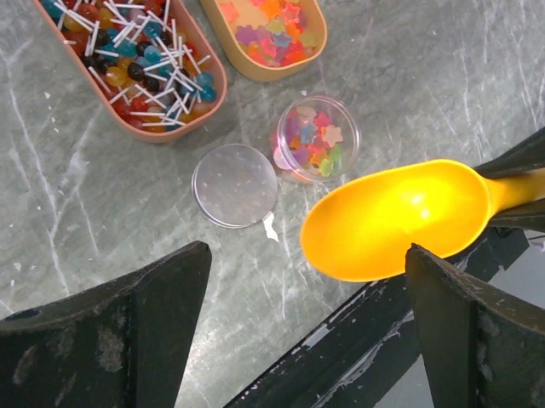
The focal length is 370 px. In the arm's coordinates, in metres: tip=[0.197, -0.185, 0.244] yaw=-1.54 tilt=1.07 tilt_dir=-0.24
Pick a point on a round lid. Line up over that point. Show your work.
Round lid: pixel (235, 184)
Where the gripper would land: (211, 248)
Error right in the image ≈ 0.018 m
Error up in the image ≈ 0.062 m
Image right, in the arm's axes = (cos(yaw), sin(yaw)) = (cos(-1.54), sin(-1.54)) = (0.031, -1.000)
Image up, in the arm's axes = (-sin(yaw), cos(yaw)) = (1.000, 0.031)
Move = error right × image right + error up × image up = 0.018 × (0.031, -1.000) + 0.062 × (1.000, 0.031) = (0.063, -0.016) m
Goal = tip + move = (0.197, -0.185) + (0.063, -0.016) = (0.260, -0.201) m
Distance to move = √(0.063² + (-0.016)²) = 0.065 m
Already lined up (within 0.02 m)? 0.065 ≥ 0.02, so no
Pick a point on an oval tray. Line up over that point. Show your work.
Oval tray: pixel (220, 81)
Where the gripper would land: (211, 248)
Error right in the image ≈ -0.006 m, after correcting for the viewing angle (in raw pixels, the point is right of the landing spot)
Error up in the image ≈ 0.152 m
Image right, in the arm's axes = (cos(yaw), sin(yaw)) = (cos(-1.54), sin(-1.54)) = (0.031, -1.000)
Image up, in the arm's axes = (-sin(yaw), cos(yaw)) = (1.000, 0.031)
Move = error right × image right + error up × image up = -0.006 × (0.031, -1.000) + 0.152 × (1.000, 0.031) = (0.152, 0.011) m
Goal = tip + move = (0.197, -0.185) + (0.152, 0.011) = (0.349, -0.174) m
Distance to move = √(0.152² + 0.011²) = 0.152 m
Already lined up (within 0.02 m)? 0.152 ≥ 0.02, so no
